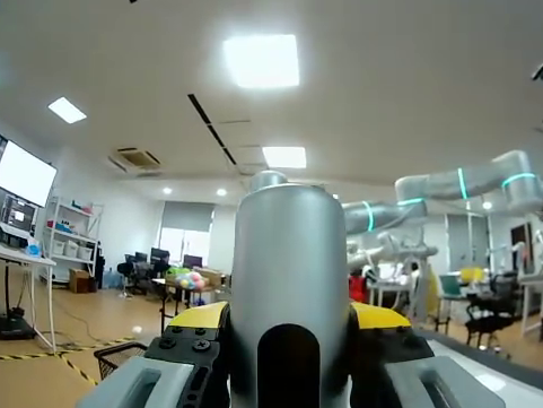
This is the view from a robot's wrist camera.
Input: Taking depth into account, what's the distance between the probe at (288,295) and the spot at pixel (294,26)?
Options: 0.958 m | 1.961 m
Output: 1.961 m
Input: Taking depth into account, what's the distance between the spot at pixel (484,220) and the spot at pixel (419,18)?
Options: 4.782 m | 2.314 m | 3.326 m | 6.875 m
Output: 4.782 m
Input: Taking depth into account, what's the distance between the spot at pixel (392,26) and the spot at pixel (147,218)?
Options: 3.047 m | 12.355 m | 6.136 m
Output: 6.136 m
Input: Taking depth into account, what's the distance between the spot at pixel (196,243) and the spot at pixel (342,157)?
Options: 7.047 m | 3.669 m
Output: 3.669 m
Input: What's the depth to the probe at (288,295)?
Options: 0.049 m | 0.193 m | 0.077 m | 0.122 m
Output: 0.077 m
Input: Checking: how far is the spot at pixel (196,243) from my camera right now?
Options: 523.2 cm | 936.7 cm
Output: 523.2 cm
